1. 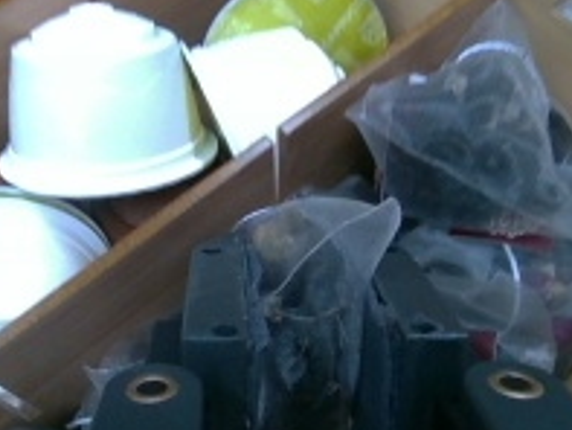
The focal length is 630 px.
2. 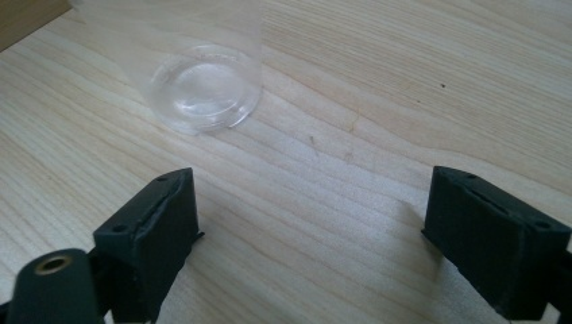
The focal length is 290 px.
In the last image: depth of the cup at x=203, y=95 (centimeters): 11
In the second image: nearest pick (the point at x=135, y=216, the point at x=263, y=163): point at x=135, y=216
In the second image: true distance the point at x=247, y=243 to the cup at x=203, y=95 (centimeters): 6
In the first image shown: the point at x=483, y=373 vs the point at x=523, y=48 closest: point at x=483, y=373
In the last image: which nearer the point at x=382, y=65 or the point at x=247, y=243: point at x=247, y=243
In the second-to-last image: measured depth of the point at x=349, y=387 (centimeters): 9
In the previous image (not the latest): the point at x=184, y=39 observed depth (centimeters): 18
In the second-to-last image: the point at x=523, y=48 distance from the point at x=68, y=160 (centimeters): 10
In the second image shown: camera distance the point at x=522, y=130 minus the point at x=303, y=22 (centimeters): -3
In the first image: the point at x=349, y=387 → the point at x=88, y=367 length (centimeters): 6
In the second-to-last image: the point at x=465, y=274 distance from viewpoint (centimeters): 12
